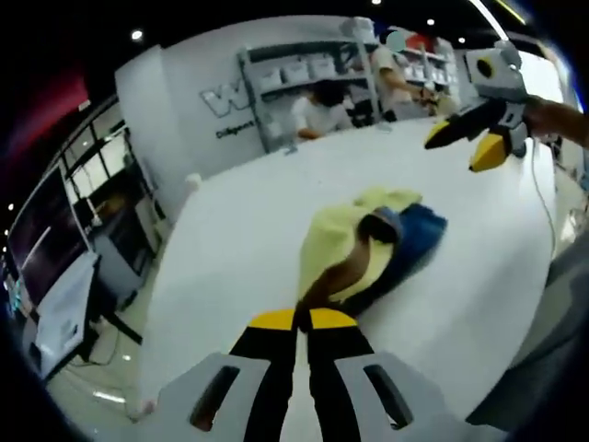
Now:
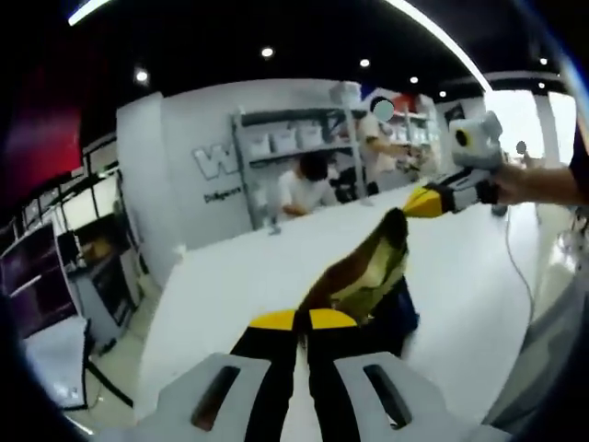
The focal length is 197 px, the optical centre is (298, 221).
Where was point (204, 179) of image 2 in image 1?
[215, 117]
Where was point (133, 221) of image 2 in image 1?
[146, 169]
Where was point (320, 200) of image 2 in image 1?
[336, 126]
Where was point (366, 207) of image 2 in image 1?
[384, 132]
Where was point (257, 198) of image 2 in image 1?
[271, 129]
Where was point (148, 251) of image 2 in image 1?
[163, 196]
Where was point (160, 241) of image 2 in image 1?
[174, 185]
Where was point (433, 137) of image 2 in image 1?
[451, 79]
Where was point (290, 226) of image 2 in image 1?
[306, 149]
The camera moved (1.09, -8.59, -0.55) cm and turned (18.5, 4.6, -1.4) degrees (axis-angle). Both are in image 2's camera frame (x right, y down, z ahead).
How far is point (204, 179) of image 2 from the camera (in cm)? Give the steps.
Match in image 1: (215, 117)
Lens distortion: too large to triangulate
Depth by eye ≈ 240.2 cm
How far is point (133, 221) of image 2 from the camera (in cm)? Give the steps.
Match in image 1: (146, 169)
Lens distortion: too large to triangulate
Depth by eye ≈ 171.2 cm
